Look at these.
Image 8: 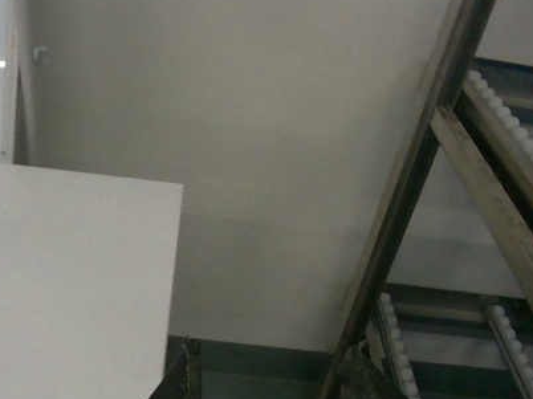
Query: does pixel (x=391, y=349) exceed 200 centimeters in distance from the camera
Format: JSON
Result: {"result": false}
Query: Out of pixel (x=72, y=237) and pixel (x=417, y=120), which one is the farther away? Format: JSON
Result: {"result": "pixel (x=417, y=120)"}
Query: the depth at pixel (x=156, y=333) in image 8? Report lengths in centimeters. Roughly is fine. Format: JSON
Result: {"result_cm": 50}
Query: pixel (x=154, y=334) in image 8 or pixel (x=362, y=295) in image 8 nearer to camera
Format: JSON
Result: {"result": "pixel (x=154, y=334) in image 8"}
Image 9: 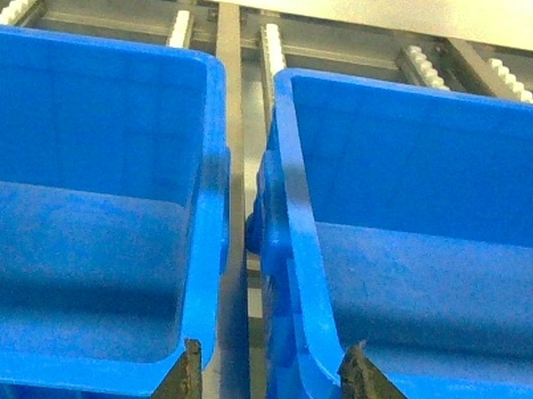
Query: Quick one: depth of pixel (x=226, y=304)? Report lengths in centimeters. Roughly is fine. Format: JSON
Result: {"result_cm": 44}
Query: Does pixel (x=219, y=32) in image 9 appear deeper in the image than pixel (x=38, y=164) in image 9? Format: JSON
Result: {"result": true}
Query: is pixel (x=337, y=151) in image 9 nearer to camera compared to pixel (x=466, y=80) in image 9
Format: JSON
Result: {"result": true}
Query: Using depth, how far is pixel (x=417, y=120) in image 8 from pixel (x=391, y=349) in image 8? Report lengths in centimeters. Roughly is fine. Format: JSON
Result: {"result_cm": 51}
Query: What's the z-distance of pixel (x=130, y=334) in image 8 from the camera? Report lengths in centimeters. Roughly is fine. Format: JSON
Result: {"result_cm": 49}
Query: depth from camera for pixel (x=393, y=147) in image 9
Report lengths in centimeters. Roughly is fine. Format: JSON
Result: {"result_cm": 52}
